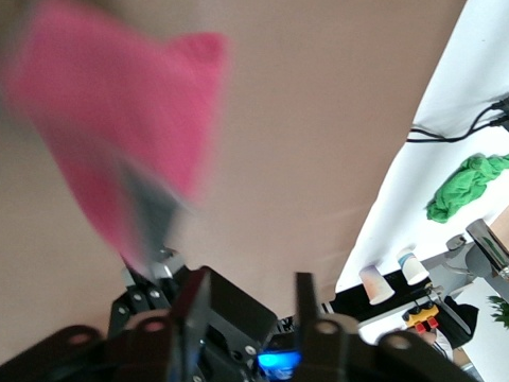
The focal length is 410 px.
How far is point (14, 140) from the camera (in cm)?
40.5
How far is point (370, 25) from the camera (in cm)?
47.4
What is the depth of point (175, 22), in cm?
37.9
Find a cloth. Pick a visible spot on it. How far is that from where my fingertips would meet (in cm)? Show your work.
Where the fingertips would meet: at (251, 310), depth ≈ 16.4 cm
Cloth: at (477, 171), depth ≈ 90.2 cm
Ahead = object depth - fingertip depth = 90.2 - 16.4 = 73.8 cm
Right of the fingertips ≈ 45.3 cm
Down from the fingertips ≈ -2.7 cm
Total distance = √(ahead² + right² + down²) = √(73.8² + 45.3² + (-2.7)²) = 86.6 cm
